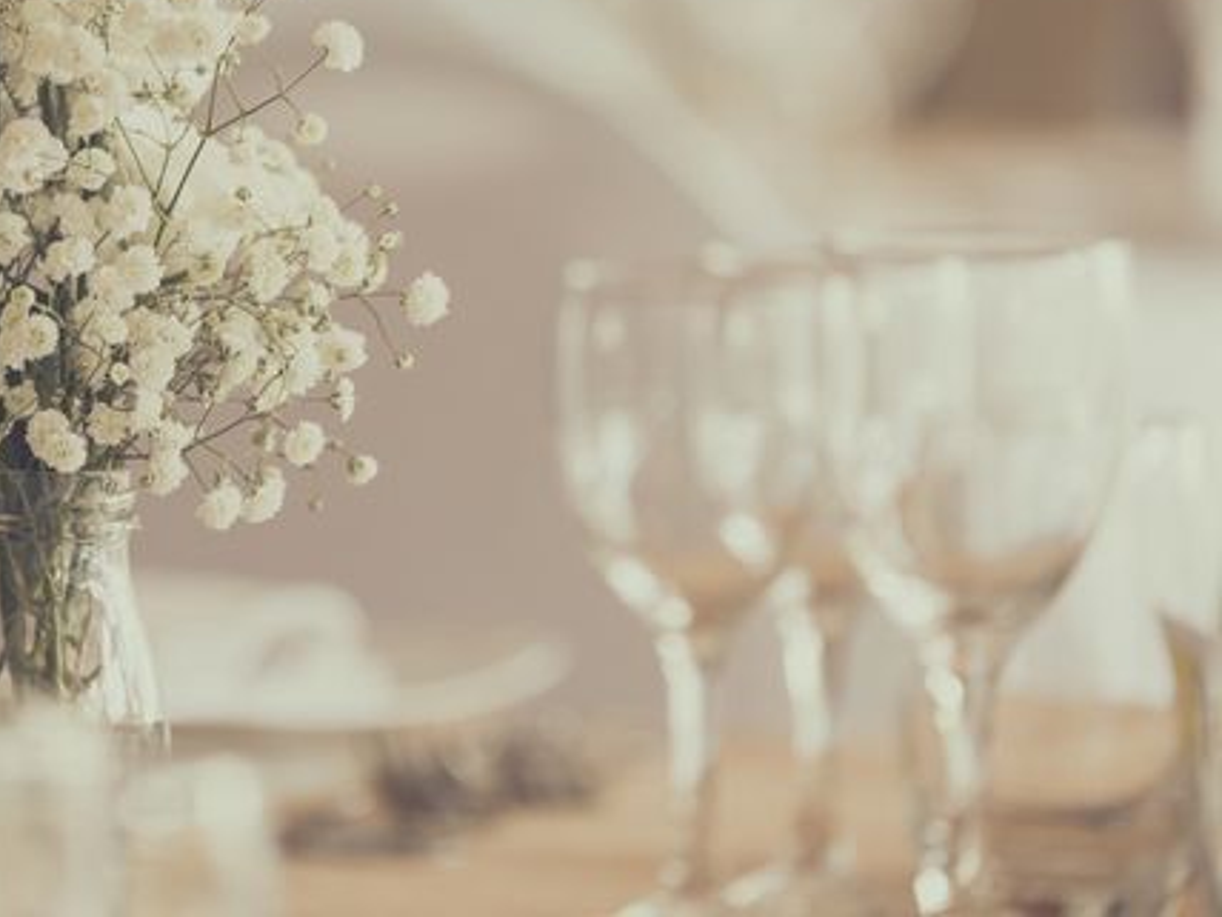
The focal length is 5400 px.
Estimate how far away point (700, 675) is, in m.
1.393
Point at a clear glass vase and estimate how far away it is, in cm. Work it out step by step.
Location: (41, 607)
Endpoints: (24, 469), (52, 701)
Size in the image = √((52 − 24)² + (701 − 469)²) = 234 px
Physical size ≈ 5.0 cm
Depth = focal length × physical size ÷ size in the image = 5400 × 5.0 ÷ 234 = 115.4 cm
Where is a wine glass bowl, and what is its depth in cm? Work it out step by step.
Location: (672, 447)
Endpoints: (632, 272), (715, 629)
Size in the image = √((715 − 632)² + (629 − 272)²) = 367 px
Physical size ≈ 9.3 cm
Depth = focal length × physical size ÷ size in the image = 5400 × 9.3 ÷ 367 = 136.8 cm
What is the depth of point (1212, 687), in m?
1.204
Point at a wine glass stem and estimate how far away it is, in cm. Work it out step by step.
Location: (815, 718)
Endpoints: (806, 598), (815, 869)
Size in the image = √((815 − 806)² + (869 − 598)²) = 271 px
Physical size ≈ 7.2 cm
Depth = focal length × physical size ÷ size in the image = 5400 × 7.2 ÷ 271 = 143.5 cm
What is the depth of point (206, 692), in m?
1.504
